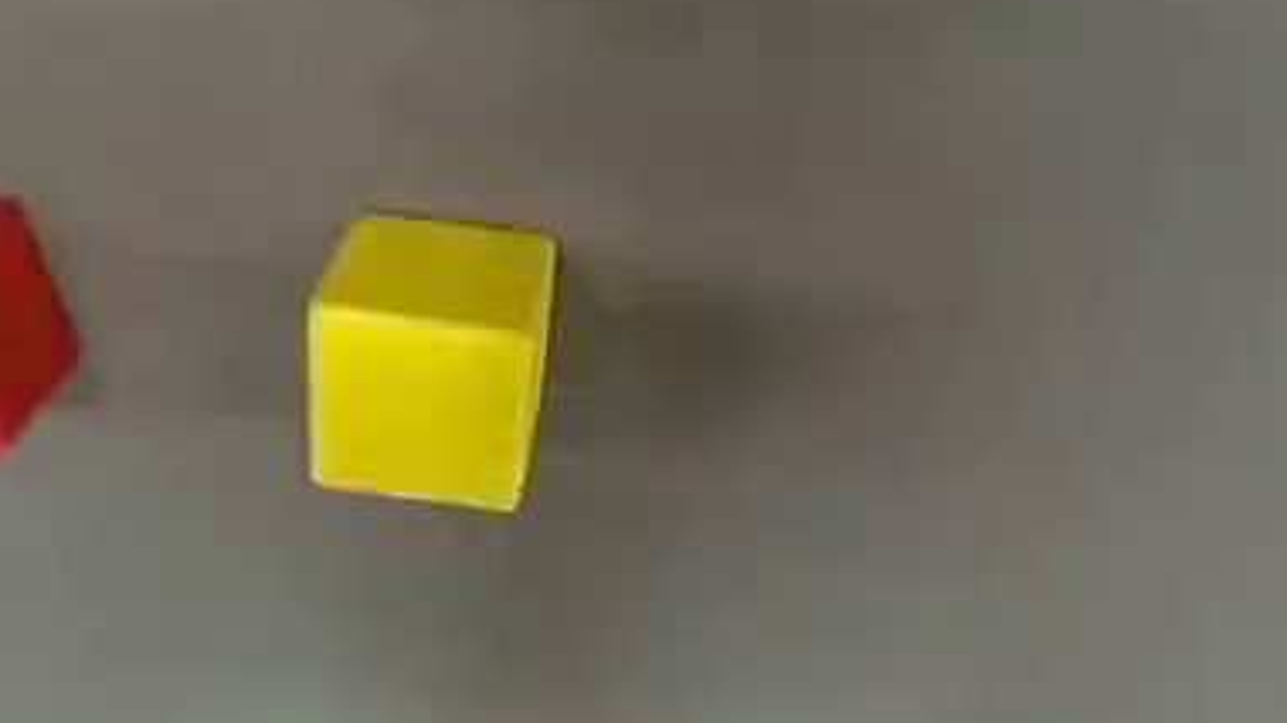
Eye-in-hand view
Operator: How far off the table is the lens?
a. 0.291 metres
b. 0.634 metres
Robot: a. 0.291 metres
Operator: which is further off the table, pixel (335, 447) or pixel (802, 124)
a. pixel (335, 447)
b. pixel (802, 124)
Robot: a. pixel (335, 447)
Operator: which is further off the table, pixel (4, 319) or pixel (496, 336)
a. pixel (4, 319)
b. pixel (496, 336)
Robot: b. pixel (496, 336)
